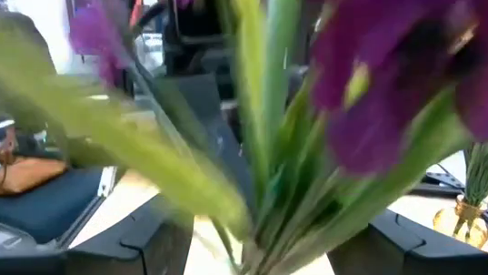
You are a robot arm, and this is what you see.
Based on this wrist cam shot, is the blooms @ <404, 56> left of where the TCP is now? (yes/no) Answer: no
